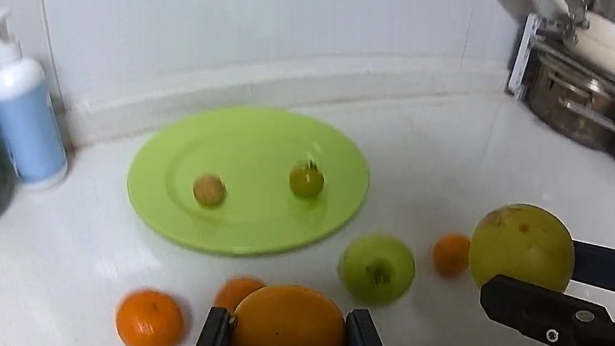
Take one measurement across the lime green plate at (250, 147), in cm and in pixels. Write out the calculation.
True size ≈ 21.6 cm
Edge pixels: (127, 181), (368, 181)
Size in the image = 368 - 127 = 241 px
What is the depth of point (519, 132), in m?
0.49
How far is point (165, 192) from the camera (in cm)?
31.8
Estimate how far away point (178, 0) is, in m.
0.35
